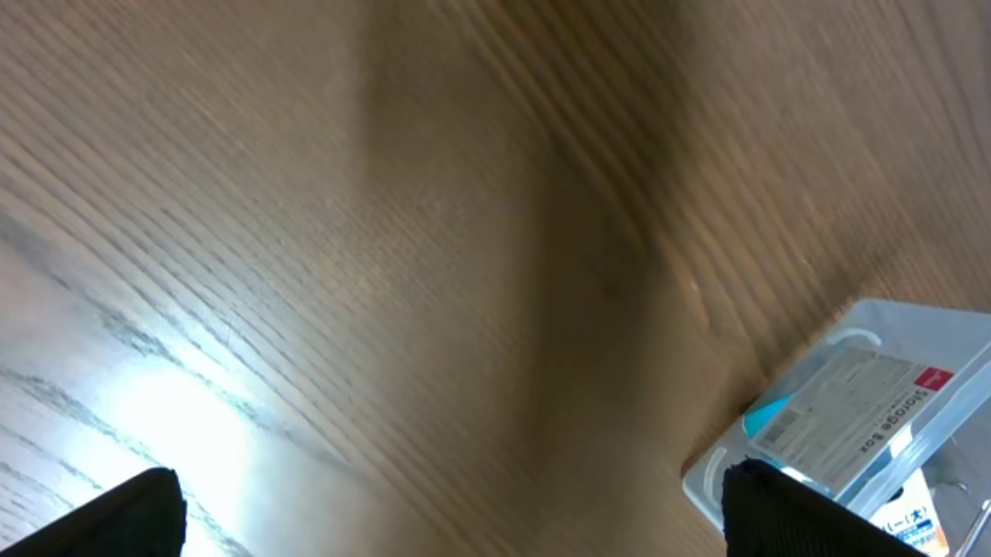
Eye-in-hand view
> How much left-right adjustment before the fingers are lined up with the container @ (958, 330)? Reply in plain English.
Something like 23.7 cm to the right.
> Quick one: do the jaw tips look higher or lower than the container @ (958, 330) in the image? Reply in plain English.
In the image, the jaw tips appear lower than the container @ (958, 330).
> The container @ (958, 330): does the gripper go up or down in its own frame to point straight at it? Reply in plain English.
Go down.
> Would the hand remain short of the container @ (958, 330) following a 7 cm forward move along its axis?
Yes
